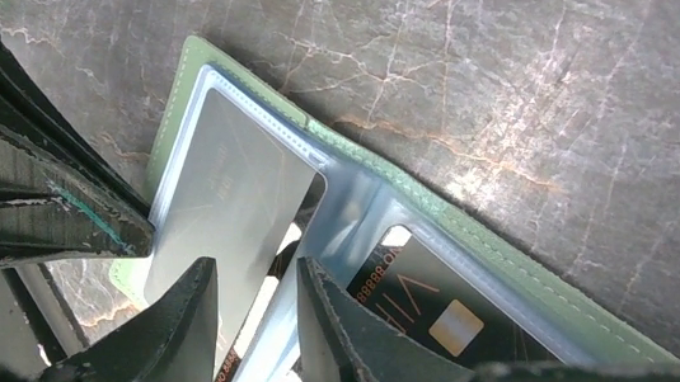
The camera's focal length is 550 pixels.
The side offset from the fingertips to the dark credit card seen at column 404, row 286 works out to 3.6 cm right.
